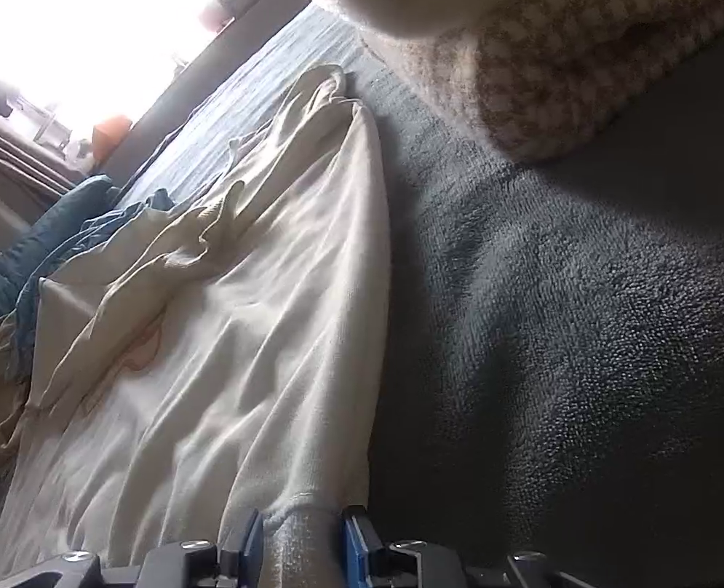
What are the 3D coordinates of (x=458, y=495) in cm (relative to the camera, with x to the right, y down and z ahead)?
(3.0, 5.9, 15.3)

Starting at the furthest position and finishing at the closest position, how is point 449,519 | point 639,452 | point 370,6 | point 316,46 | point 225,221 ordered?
point 316,46
point 225,221
point 370,6
point 449,519
point 639,452

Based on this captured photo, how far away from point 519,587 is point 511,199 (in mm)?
166

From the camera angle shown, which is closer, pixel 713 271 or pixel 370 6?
pixel 713 271

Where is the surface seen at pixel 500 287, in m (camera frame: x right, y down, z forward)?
(0.048, -0.003, 0.187)

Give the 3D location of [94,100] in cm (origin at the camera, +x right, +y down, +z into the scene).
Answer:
(-141.9, -113.7, 264.1)

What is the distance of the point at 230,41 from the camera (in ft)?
6.985

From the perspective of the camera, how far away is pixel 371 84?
0.434 m

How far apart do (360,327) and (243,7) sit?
7.871ft

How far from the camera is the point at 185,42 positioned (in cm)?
263.4

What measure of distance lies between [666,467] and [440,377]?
8.3cm

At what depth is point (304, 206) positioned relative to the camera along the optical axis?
0.311 metres

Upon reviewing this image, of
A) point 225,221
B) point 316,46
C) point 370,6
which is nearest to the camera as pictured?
point 370,6

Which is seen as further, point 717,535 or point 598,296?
point 598,296

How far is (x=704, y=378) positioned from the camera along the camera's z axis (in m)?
0.122

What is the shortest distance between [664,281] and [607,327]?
0.023m

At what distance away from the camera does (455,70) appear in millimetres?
212

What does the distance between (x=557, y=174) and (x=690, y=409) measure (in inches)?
4.43

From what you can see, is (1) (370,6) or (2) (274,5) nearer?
(1) (370,6)

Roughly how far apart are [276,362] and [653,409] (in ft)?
0.421

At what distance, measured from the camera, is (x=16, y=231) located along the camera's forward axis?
2.236 meters

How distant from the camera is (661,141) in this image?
17.7cm

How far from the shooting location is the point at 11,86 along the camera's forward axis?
2251 mm
